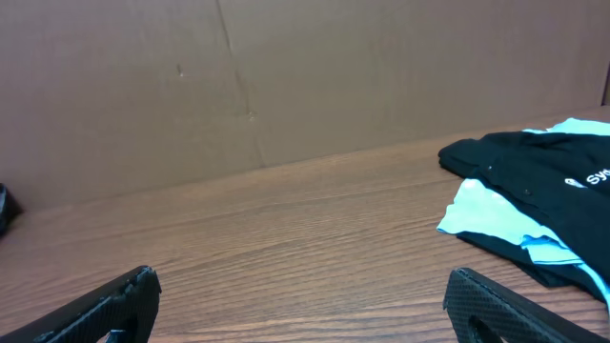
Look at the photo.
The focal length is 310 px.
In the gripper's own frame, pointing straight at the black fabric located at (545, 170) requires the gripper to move down.
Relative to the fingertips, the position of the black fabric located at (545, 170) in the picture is higher.
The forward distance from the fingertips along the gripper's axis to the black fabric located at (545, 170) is 284mm.
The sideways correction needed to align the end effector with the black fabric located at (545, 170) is 307mm right.
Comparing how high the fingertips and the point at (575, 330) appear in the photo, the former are higher.
